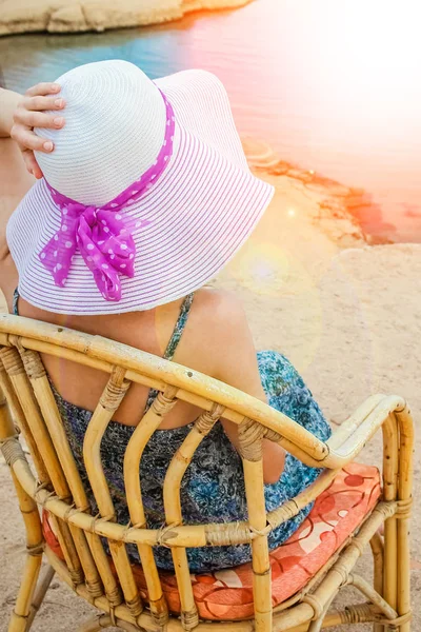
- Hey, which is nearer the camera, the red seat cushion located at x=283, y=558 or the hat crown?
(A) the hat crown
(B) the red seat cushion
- A
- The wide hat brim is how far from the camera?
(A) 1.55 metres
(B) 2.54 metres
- A
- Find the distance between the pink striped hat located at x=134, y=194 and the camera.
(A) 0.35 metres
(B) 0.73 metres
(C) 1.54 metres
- C
